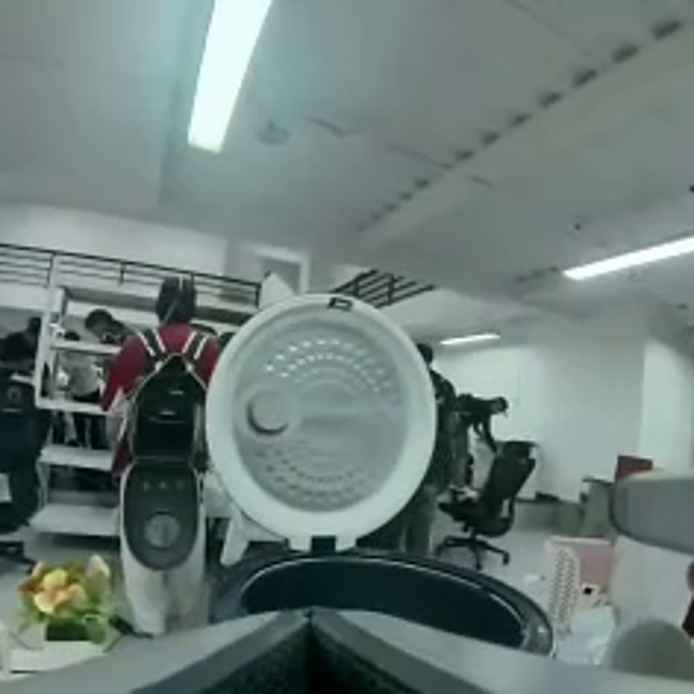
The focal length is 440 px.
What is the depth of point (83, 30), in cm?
167.2
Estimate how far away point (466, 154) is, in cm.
265.6
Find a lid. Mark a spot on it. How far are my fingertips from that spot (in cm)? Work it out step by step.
Where the fingertips would meet: pixel (337, 606), depth: about 11.0 cm
Lid: pixel (322, 398), depth: about 48.5 cm
Forward = object depth - fingertip depth = 48.5 - 11.0 = 37.5 cm
Right of the fingertips: about 0.8 cm
Down from the fingertips: about -5.8 cm
Straight-line distance = sqrt(forward^2 + right^2 + down^2) = sqrt(37.5^2 + 0.8^2 + (-5.8)^2) = 38.0 cm
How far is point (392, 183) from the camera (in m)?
3.181
